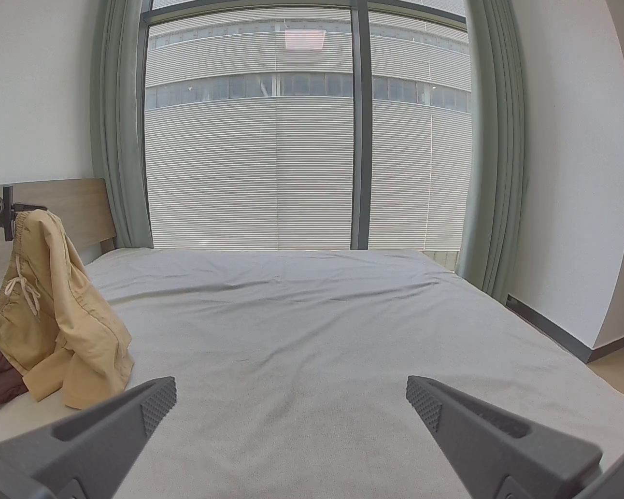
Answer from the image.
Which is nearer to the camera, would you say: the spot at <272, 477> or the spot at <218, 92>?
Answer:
The spot at <272, 477>
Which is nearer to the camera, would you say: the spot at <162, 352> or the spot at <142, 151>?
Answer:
The spot at <162, 352>
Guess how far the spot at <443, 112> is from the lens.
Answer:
1.40 metres
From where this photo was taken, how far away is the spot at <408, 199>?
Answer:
1.51 metres
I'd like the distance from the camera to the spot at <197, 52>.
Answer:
1.28 metres
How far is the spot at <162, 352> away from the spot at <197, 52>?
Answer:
1.77 metres
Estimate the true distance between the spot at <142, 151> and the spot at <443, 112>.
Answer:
1.96 metres
